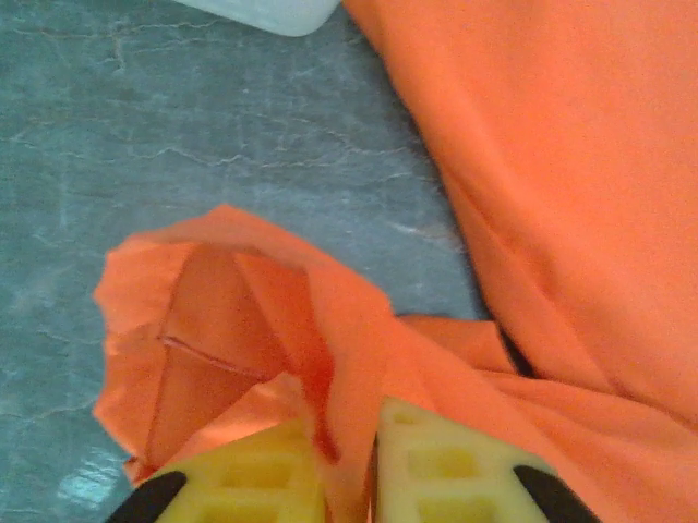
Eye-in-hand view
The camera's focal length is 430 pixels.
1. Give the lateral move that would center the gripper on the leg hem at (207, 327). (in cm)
4.7 cm left
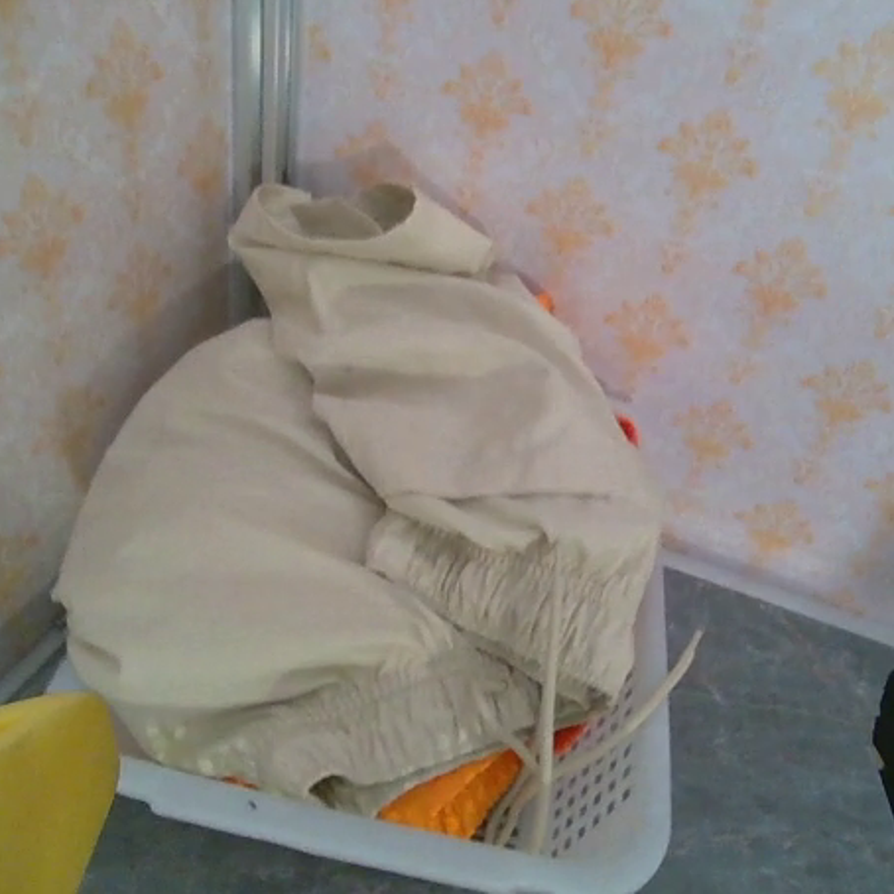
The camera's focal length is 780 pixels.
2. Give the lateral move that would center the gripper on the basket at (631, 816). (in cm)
5.9 cm right
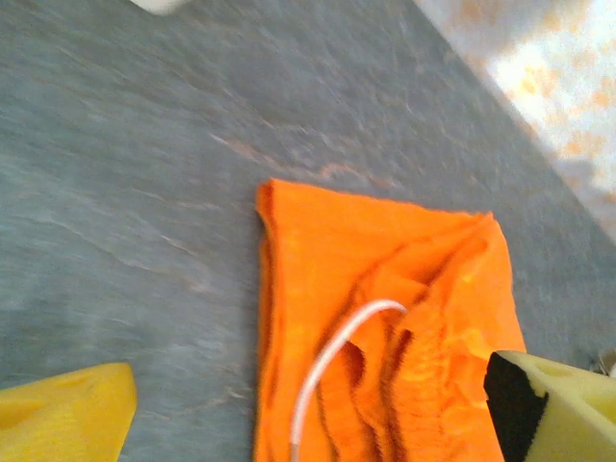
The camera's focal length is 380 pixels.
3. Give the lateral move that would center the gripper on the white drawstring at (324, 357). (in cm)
1.1 cm right
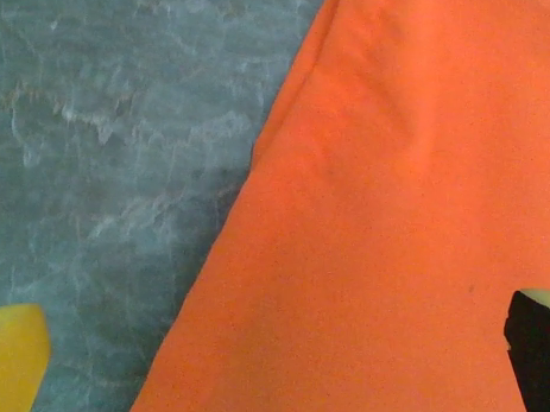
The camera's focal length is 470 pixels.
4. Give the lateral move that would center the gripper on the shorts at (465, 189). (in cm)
7.0 cm right
